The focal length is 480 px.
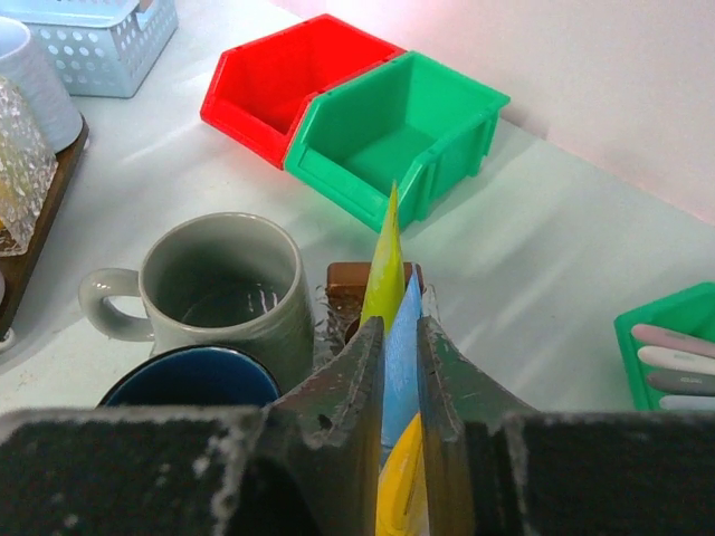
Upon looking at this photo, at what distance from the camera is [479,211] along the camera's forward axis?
43.8cm

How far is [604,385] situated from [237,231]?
0.895 ft

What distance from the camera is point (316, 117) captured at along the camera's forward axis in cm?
41.5

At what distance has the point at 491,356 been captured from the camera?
340mm

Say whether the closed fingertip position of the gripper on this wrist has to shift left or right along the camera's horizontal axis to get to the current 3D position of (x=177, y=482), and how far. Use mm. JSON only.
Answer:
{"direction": "left", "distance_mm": 25}

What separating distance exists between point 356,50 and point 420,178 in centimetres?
21.9

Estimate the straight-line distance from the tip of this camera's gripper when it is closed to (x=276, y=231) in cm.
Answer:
16.7

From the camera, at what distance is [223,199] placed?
442 mm

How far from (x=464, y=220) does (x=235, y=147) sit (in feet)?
0.783

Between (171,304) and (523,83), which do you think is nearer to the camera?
(171,304)

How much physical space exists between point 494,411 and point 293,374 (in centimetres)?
24.0

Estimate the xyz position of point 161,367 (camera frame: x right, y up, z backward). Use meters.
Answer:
(-0.095, -0.049, -0.243)

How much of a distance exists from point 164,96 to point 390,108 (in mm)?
253

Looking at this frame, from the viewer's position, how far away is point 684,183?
45.8 cm

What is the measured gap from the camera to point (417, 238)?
16.30 inches

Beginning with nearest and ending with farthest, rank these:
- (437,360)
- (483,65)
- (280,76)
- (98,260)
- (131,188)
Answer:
(437,360)
(98,260)
(131,188)
(280,76)
(483,65)

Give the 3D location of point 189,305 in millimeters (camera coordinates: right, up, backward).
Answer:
(-114, -26, -339)

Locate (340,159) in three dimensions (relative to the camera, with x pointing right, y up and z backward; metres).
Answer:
(-0.016, 0.105, -0.468)

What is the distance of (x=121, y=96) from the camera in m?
0.542

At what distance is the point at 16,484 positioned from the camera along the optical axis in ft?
0.112

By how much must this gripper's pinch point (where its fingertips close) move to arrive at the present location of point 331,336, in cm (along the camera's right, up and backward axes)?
(-2.7, -2.1, -12.8)

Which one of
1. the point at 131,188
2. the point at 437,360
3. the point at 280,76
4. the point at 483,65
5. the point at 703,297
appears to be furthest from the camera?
the point at 483,65

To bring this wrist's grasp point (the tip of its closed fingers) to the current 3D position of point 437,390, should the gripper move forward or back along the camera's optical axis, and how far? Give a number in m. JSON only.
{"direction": "back", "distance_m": 0.061}

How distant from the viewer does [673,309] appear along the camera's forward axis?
0.306 metres

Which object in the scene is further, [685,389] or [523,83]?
[523,83]

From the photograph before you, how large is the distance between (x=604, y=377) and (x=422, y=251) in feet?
0.559

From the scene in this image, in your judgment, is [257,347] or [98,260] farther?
[98,260]
